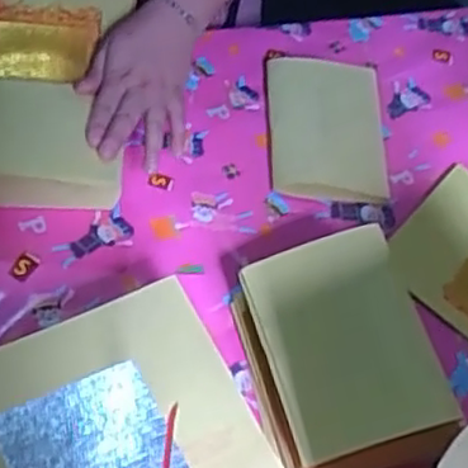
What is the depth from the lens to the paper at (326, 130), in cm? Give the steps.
Opposite edges: (325, 59), (325, 201)
Actual span across the line of sight ~ 13.9 cm
Span in pixels = 201 - 59 = 142 px
Focal length ~ 830 px
Distance = focal length * actual span / span in pixels = 830 * 13.9 / 142 = 81.2 cm
